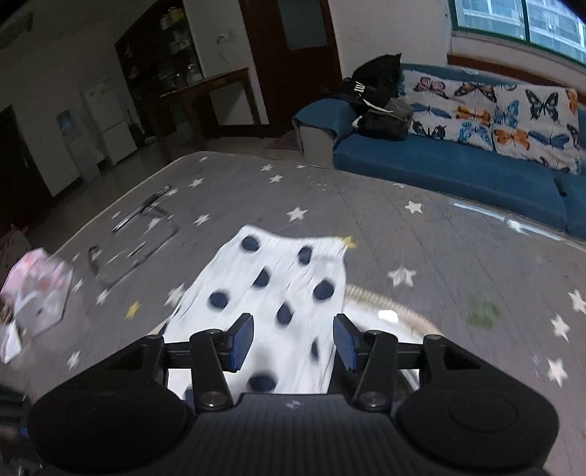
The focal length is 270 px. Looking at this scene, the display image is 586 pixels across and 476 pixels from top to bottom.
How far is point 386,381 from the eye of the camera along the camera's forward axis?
0.062m

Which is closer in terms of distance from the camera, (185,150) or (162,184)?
(162,184)

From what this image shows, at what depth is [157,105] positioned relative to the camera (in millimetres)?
2357

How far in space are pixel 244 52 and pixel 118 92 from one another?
3.071 metres

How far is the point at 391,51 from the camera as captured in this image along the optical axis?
53.41 inches

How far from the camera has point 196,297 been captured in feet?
0.819

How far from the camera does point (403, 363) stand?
8.1cm

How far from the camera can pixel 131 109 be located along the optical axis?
3.673 m

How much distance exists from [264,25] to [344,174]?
2.395 m

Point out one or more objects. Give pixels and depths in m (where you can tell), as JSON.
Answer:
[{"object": "pink-white box", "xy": [37, 289]}, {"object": "trousers", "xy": [278, 293], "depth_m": 0.244}]

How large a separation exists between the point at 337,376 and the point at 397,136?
1.275 m

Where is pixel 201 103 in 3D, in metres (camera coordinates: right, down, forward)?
(-1.070, -1.749, 2.692)

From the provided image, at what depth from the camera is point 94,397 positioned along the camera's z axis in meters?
0.044

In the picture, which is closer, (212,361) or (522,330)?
(212,361)

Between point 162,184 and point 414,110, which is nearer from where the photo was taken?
point 162,184

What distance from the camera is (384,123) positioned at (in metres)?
1.148

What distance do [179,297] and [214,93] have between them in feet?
9.880

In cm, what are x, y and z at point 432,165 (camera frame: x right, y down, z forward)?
(57.8, -37.0, 98.6)
